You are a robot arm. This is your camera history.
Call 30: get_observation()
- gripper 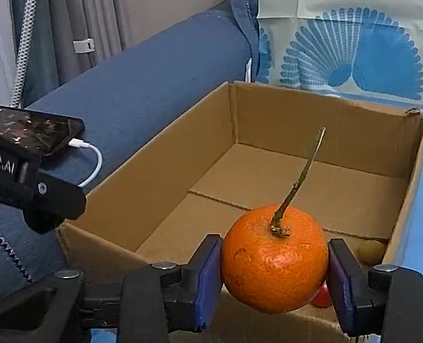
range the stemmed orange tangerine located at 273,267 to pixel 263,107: 20.2in
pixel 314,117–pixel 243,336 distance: 13.6in
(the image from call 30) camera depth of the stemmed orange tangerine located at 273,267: 4.9in
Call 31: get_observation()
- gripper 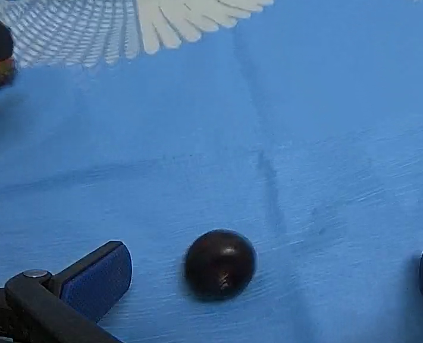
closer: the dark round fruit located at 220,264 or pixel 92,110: the dark round fruit located at 220,264
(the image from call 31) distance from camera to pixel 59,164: 8.4in
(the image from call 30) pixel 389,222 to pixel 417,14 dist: 16.1in
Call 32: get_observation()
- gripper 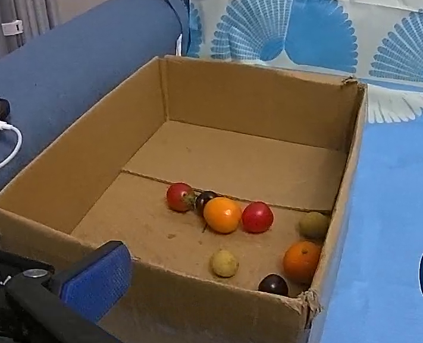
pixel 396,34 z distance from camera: 27.8in
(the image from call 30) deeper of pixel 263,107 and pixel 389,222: pixel 263,107
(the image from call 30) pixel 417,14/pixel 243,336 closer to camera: pixel 243,336
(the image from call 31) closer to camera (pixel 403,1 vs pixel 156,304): pixel 156,304
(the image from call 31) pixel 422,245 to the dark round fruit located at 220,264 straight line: 2.9in
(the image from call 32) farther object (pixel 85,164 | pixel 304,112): pixel 304,112
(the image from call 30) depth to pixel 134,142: 21.2in
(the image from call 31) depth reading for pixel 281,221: 6.7in
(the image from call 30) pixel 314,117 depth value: 23.1in
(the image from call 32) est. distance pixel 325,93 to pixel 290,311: 13.2in
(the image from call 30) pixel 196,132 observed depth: 22.9in
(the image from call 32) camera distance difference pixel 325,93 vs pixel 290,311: 10.4in
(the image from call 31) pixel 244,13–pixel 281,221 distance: 7.2in
